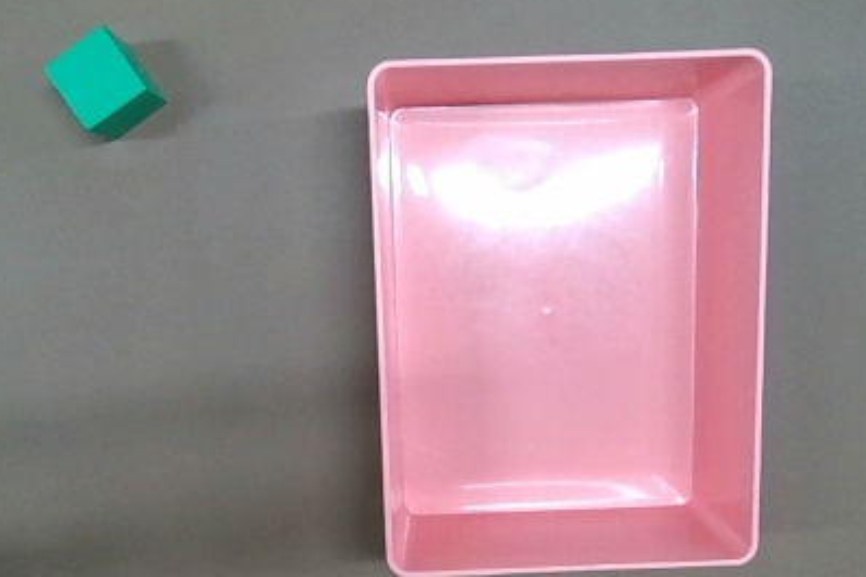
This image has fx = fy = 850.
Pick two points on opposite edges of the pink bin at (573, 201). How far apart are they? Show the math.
Real size ~ 32.7 cm
Opposite edges: (568, 58), (585, 569)
Apparent size = sqrt((585 - 568)**2 + (569 - 58)**2) = 511 px
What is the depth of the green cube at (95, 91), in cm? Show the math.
Real size ~ 5.3 cm
Opposite edges: (72, 108), (138, 61)
Apparent size = sqrt((138 - 72)**2 + (108 - 61)**2) = 81 px
Depth = focal length * real size / apparent size = 850 * 5.3 / 81 = 55.6 cm
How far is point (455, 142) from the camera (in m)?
0.598
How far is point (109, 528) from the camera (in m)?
0.647
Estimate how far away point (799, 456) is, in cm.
63.7
